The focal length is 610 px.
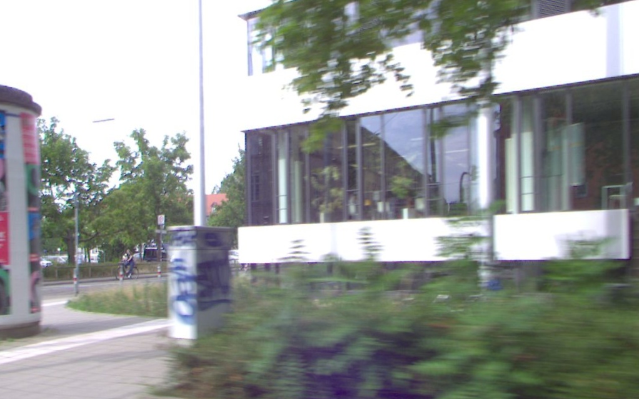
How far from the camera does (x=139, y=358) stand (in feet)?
25.2

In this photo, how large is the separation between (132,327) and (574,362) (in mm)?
8365

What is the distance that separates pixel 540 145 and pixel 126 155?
35887 mm

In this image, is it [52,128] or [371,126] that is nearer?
[371,126]

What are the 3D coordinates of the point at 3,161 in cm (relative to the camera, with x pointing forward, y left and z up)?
(978, 522, 61)

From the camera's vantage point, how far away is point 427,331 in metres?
4.61

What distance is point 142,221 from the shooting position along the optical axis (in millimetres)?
45999

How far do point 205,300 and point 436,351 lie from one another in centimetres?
290

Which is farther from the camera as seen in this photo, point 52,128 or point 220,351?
point 52,128

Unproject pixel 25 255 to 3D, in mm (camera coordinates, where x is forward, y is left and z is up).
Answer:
(9926, 4965, -889)

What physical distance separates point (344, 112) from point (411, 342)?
4.15 meters

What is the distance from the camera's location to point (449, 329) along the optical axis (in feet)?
15.5

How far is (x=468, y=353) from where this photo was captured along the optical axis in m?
4.23

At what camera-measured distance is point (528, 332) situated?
407 cm

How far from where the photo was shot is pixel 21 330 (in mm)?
9769

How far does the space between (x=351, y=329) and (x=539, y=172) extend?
13.5 m

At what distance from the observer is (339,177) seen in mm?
19236

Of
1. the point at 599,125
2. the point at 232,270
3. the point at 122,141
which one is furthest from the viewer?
the point at 122,141

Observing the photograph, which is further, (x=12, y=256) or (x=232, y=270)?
(x=12, y=256)

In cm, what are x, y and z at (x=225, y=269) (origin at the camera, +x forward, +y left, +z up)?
(687, 108, -77)

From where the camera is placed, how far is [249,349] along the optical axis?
5113mm

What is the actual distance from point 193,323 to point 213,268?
0.65m

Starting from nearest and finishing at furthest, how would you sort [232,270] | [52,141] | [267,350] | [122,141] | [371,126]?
1. [267,350]
2. [232,270]
3. [371,126]
4. [52,141]
5. [122,141]
